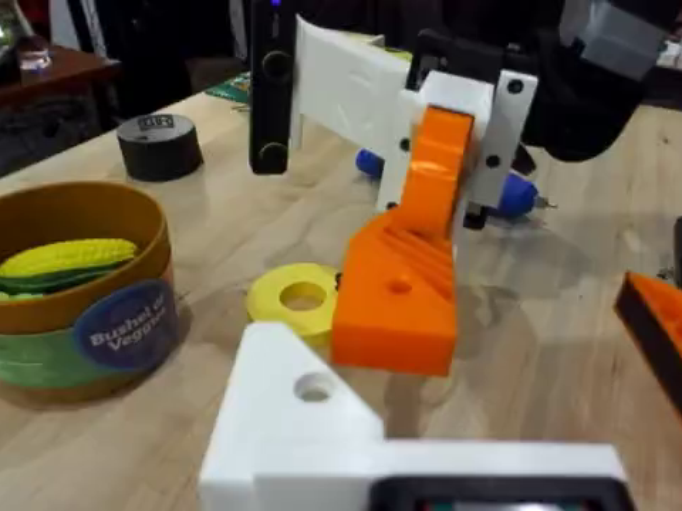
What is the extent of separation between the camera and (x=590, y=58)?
30.6 centimetres

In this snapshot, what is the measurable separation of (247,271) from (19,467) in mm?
215

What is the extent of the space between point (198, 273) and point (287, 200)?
145 millimetres

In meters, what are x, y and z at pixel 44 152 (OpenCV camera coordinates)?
(-1.519, -0.530, 2.793)

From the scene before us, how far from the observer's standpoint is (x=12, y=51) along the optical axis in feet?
3.972

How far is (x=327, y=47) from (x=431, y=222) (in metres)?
0.170

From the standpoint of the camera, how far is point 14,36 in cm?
137.3

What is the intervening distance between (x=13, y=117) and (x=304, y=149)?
3.150 meters

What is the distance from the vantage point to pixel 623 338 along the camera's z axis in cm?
39.5

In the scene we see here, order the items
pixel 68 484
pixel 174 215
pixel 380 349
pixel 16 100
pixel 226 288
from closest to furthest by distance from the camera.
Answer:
pixel 380 349 < pixel 68 484 < pixel 226 288 < pixel 174 215 < pixel 16 100

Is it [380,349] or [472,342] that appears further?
[472,342]

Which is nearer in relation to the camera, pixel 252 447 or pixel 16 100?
pixel 252 447

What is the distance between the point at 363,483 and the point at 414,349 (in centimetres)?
6.4

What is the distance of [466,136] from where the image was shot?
8.18 inches

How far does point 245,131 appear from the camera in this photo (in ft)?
2.389

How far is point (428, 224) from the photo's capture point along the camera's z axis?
19.7 cm

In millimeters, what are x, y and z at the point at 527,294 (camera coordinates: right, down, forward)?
(163, 34, 440)

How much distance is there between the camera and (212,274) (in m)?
0.466

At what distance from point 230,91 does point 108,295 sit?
0.613 meters

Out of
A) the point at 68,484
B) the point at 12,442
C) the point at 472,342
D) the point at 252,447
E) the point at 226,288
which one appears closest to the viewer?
the point at 252,447

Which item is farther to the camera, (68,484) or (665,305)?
(68,484)

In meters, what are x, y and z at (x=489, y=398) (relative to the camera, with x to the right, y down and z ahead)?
(0.103, 0.099, 0.350)

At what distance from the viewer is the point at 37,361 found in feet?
1.033
